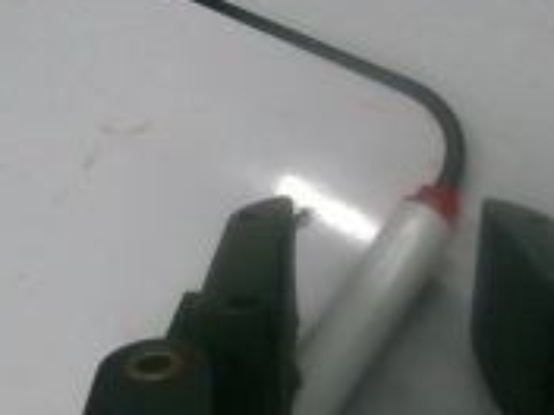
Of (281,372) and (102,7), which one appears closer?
(281,372)

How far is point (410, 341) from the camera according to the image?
0.112 metres

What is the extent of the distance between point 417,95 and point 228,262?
0.223ft

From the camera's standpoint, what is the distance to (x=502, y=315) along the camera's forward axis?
0.281 feet

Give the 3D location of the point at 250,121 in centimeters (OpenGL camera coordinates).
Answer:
(-0.5, 1.8, -14.3)

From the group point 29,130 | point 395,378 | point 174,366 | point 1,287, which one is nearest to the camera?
point 174,366

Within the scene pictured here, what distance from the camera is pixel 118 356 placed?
71 millimetres

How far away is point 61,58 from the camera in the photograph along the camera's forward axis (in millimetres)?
167

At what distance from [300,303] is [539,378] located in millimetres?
50

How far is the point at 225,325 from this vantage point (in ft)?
0.237

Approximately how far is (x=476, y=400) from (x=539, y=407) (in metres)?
0.031

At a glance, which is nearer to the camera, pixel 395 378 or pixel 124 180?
pixel 395 378

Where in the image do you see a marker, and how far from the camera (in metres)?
[379, 293], 0.109 metres

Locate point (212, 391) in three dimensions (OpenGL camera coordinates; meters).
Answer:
(-0.006, -0.018, -0.065)

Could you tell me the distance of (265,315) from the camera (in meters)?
0.073

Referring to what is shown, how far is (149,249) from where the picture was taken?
0.430 feet

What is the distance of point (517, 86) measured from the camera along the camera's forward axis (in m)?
0.135

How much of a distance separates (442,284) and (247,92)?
0.060 m
